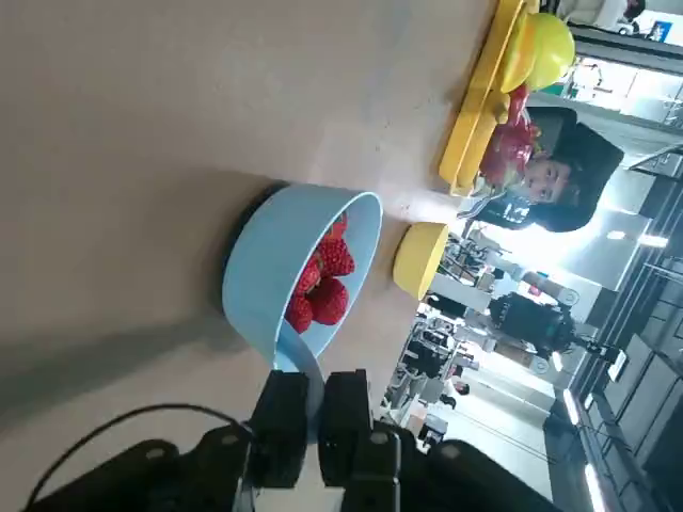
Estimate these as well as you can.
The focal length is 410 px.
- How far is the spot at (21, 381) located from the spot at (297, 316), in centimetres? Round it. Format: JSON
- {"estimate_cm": 13}
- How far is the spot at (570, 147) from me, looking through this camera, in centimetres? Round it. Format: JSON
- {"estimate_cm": 140}
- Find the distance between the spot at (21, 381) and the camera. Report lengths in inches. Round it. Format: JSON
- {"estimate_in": 6}
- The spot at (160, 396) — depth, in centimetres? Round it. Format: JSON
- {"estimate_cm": 21}
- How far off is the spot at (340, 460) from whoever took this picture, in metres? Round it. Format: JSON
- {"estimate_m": 0.12}
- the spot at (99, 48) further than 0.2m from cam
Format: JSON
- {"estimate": false}
